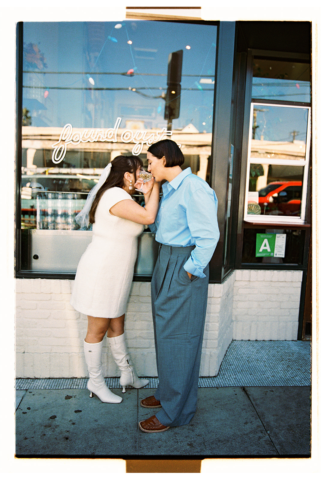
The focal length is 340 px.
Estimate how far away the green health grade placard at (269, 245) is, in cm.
396.3
